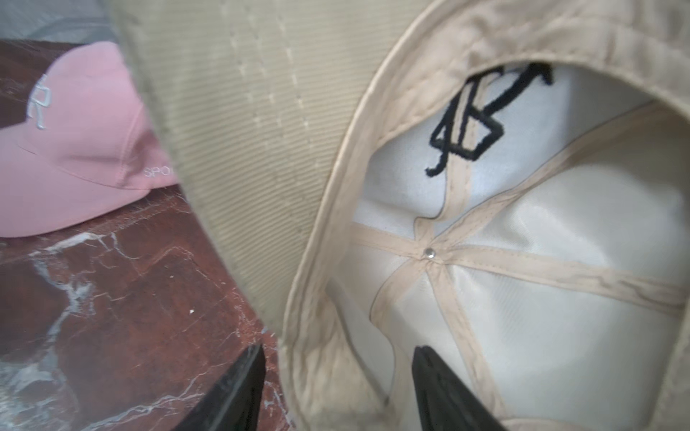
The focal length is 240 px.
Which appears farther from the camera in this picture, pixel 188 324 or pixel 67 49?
pixel 67 49

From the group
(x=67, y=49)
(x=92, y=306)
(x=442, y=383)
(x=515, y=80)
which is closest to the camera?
(x=442, y=383)

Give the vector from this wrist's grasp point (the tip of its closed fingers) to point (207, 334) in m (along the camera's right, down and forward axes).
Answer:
(-0.134, 0.062, 0.155)

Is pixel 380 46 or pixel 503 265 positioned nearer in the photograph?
pixel 380 46

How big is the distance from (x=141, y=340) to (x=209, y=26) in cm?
28.2

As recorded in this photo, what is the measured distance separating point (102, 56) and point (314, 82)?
343mm

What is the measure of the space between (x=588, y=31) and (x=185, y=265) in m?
0.344

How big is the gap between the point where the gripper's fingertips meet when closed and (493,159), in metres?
0.116

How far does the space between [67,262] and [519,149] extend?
1.285 ft

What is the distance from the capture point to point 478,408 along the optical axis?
0.062 meters

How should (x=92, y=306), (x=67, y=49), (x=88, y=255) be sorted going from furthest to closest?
(x=67, y=49) → (x=88, y=255) → (x=92, y=306)

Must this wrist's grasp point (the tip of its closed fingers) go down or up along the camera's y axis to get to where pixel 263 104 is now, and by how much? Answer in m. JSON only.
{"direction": "up", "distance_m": 0.075}

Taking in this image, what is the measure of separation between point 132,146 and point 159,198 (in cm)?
7.3

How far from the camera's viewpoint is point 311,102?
6.1cm

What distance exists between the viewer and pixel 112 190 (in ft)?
0.915

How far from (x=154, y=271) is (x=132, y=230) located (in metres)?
0.059

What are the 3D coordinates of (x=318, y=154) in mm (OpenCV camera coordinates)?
(-5, -15, 64)

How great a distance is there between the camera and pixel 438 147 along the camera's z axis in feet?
0.372

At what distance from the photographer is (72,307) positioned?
0.226m

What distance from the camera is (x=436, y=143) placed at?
112mm

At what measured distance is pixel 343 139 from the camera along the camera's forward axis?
66mm

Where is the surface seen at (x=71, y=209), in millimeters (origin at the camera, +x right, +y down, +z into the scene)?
(-286, -8, 261)

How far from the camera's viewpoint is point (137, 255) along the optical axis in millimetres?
270

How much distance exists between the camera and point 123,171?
0.901ft

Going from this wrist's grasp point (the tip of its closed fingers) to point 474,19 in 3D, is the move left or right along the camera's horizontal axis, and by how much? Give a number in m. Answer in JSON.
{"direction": "right", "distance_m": 0.040}

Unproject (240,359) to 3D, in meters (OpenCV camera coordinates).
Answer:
(-0.034, 0.046, 0.084)
